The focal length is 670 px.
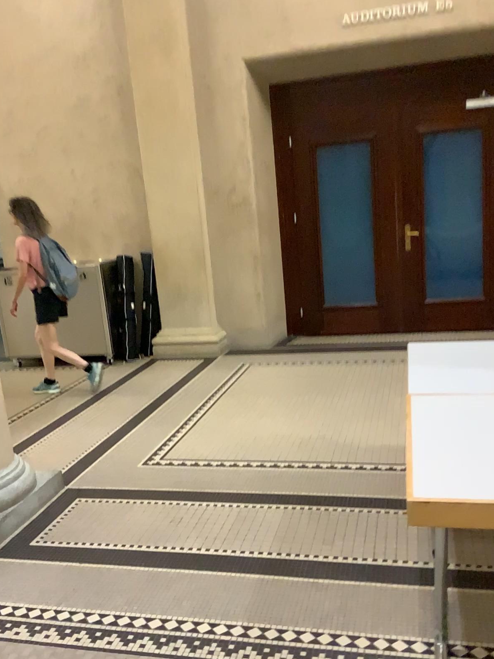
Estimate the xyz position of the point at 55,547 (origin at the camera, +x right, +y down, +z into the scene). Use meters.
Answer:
(-0.87, 1.00, 3.00)

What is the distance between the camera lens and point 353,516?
10.2 ft

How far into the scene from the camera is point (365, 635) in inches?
88.6

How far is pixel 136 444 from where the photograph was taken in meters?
4.28

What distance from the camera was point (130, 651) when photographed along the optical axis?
2265mm

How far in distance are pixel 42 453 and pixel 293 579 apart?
2166 millimetres

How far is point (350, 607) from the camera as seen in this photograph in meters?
2.41

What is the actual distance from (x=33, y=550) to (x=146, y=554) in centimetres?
53

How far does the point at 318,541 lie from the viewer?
2885 millimetres

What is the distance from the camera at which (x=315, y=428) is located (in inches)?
170

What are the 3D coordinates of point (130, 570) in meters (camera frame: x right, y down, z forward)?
(-0.49, 1.01, 2.77)

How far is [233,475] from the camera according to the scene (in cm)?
370

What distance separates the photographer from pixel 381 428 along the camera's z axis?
13.8 feet

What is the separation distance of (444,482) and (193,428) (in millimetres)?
2931

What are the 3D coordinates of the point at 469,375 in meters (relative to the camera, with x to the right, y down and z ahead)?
(0.87, 0.18, 2.60)
